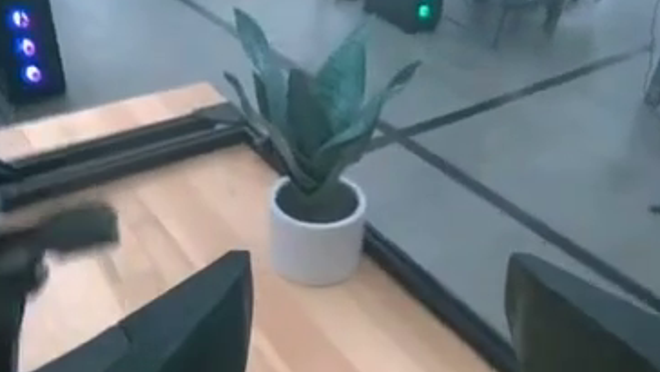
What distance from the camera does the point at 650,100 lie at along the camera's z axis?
3.093 m

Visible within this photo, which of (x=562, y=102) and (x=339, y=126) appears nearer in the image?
(x=339, y=126)

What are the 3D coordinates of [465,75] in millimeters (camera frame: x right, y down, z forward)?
(744, -610, 3254)

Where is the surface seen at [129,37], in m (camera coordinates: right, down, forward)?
(-1.107, -0.822, 3.243)

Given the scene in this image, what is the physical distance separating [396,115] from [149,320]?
2786 mm

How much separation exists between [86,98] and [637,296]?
2.335 metres

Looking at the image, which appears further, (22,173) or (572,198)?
(572,198)

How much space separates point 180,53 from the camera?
3.101 m

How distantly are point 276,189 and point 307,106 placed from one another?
106mm

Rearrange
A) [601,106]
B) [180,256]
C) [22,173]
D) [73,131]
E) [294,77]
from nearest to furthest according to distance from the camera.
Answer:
1. [294,77]
2. [180,256]
3. [22,173]
4. [73,131]
5. [601,106]

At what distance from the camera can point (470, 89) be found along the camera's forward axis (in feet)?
10.175

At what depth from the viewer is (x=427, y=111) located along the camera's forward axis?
2858 millimetres

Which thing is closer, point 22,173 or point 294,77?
point 294,77

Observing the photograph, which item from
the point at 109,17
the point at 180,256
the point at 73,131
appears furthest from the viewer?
the point at 109,17

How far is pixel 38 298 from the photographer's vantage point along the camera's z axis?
544 mm

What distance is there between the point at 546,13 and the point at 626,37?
54.3 cm

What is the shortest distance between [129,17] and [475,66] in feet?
6.761

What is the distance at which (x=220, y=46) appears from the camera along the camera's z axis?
3.228 m

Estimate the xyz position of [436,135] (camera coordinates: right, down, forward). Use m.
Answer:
(0.481, -0.231, 2.677)

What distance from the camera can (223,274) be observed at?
93 millimetres

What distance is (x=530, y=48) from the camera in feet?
11.970

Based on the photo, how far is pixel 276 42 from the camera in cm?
330.8

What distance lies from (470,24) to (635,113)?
1257 millimetres
